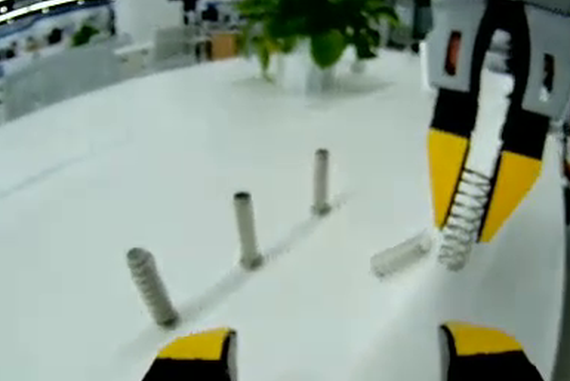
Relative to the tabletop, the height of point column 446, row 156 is 4 in.
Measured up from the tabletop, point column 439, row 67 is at 6 in.
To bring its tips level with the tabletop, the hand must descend 2 in.
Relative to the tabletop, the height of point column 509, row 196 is 4 in.
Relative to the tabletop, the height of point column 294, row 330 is 0 in.
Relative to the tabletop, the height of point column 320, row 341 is 0 in.
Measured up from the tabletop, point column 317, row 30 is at 6 in.
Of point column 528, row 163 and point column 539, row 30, point column 528, row 163 is lower.
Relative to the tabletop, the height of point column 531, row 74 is 6 in.
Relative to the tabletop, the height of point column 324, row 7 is 7 in.
